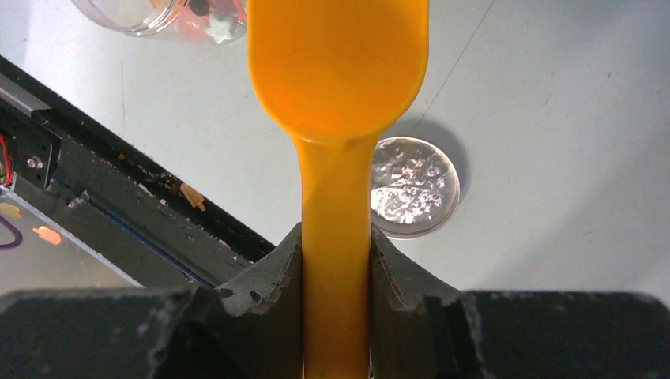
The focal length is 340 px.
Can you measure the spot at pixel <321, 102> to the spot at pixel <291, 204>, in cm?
Roughly 22.2 centimetres.
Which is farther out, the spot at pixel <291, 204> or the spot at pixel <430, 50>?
The spot at pixel <291, 204>.
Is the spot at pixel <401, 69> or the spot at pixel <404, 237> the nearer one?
The spot at pixel <401, 69>.
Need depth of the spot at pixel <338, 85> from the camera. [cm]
Roughly 9.9 centimetres.
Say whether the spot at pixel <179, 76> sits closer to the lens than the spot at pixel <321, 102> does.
Nope.
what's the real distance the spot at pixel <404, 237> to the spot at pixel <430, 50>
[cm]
Roughly 14.6 centimetres.
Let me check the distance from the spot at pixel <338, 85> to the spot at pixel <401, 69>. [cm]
Roughly 1.9 centimetres.
